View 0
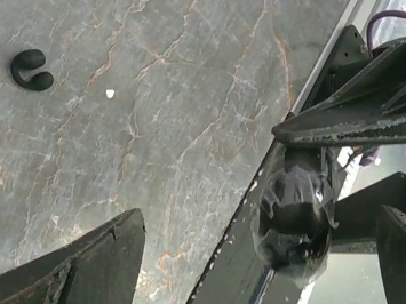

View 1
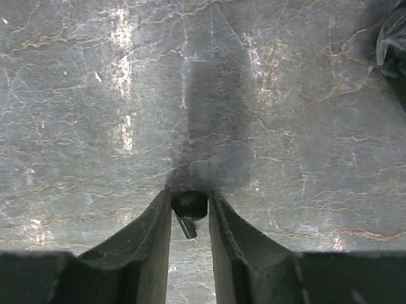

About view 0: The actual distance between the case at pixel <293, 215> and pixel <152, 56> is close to 26.6 cm.
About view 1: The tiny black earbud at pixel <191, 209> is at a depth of 14.7 cm.
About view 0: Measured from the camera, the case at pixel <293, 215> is 13.1 cm away.
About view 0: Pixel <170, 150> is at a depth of 37.0 cm.
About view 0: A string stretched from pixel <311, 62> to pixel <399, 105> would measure 35.7 cm.
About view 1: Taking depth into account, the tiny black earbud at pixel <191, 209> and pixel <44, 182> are 7.8 cm apart.
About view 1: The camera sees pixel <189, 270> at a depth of 17.5 cm.
